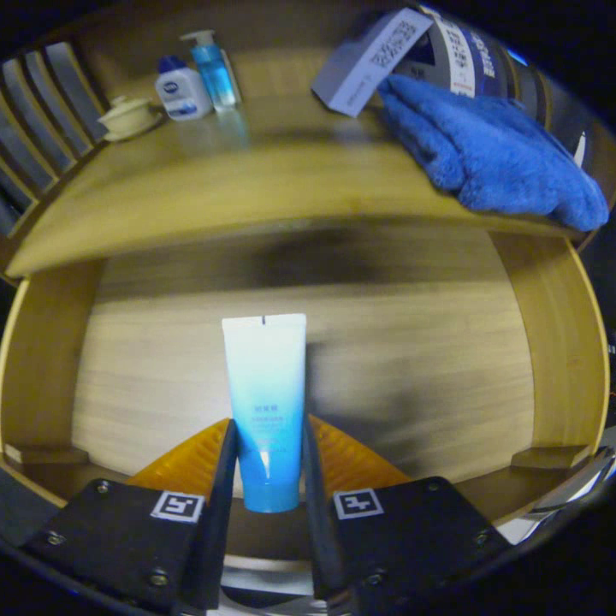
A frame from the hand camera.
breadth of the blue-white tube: 3.5 cm
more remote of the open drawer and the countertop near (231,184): the open drawer
